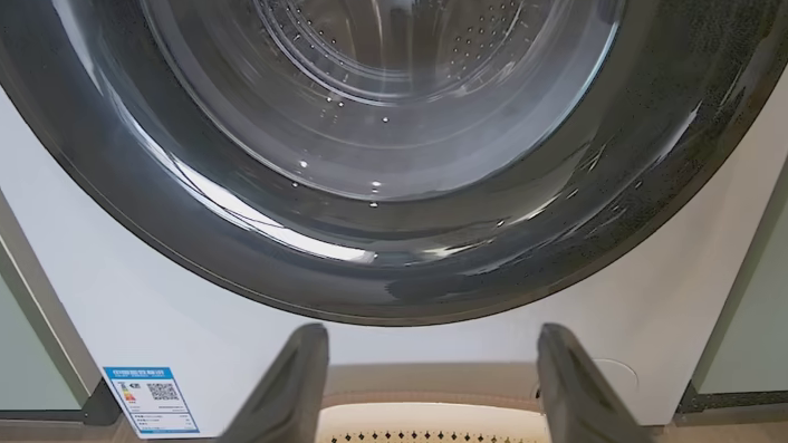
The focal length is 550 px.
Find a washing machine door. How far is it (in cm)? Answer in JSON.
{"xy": [393, 277], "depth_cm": 42.3}
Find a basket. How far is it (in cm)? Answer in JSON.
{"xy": [439, 420], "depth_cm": 51.5}
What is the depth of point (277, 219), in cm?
40.3
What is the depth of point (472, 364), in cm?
54.5
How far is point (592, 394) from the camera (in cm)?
8.1
